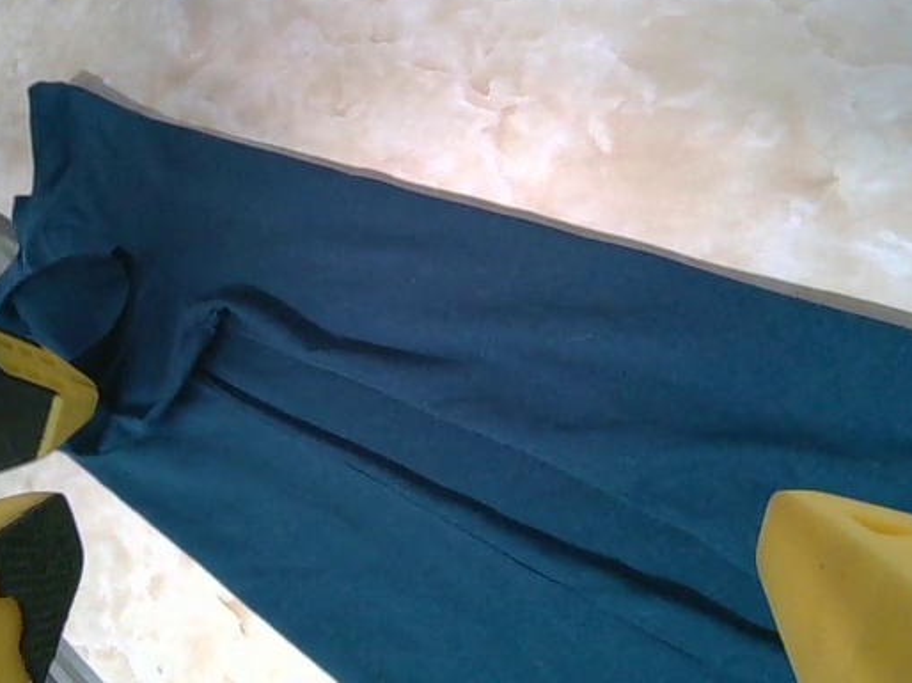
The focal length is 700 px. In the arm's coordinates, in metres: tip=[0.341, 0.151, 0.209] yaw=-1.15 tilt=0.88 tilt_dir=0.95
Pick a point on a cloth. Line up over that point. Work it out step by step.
Cloth: pixel (476, 444)
Where the gripper would land: (695, 486)
Error right in the picture ≈ -0.088 m
Error up in the picture ≈ 0.016 m
Picture right, in the arm's axes = (cos(yaw), sin(yaw)) = (cos(-1.15), sin(-1.15)) = (0.408, -0.913)
Picture up, in the arm's axes = (-sin(yaw), cos(yaw)) = (0.913, 0.408)
Move = error right · picture right + error up · picture up = -0.088 · (0.408, -0.913) + 0.016 · (0.913, 0.408) = (-0.021, 0.087) m
Goal = tip + move = (0.341, 0.151) + (-0.021, 0.087) = (0.320, 0.238) m
Distance to move = √((-0.021)² + 0.087²) = 0.089 m
Already lined up (within 0.02 m)? 0.089 ≥ 0.02, so no
